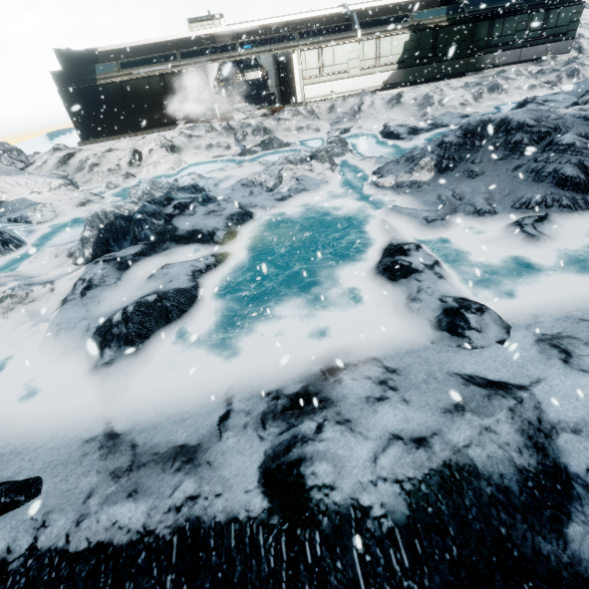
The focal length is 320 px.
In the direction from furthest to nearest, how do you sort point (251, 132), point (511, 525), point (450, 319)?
point (251, 132) > point (450, 319) > point (511, 525)

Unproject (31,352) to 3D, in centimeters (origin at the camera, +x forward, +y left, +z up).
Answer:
(565, 472, -104)

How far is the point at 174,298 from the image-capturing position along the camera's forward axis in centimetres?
582

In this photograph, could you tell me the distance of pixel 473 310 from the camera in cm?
474

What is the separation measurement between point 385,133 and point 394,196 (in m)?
7.53

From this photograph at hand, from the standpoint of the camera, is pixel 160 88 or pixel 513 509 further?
pixel 160 88

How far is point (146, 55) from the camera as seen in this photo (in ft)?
64.8

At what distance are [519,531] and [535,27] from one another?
29.1 m

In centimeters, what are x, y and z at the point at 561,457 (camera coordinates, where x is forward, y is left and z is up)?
(286, -237, -145)

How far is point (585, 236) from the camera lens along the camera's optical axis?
6.46 meters

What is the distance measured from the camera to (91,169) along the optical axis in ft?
50.1

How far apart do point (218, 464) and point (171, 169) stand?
14673mm

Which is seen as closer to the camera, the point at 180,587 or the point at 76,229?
the point at 180,587

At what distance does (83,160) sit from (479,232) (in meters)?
18.1

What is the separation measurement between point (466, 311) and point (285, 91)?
67.6 feet

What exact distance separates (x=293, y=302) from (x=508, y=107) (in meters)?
19.4

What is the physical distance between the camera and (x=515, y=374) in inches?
146

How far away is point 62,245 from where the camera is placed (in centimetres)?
913

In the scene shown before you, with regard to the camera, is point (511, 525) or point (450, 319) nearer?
point (511, 525)

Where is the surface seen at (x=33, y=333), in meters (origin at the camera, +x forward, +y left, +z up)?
(5.98, 4.96, -0.74)

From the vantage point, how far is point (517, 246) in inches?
249

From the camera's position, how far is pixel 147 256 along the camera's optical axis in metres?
7.88

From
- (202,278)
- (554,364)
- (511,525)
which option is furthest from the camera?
(202,278)
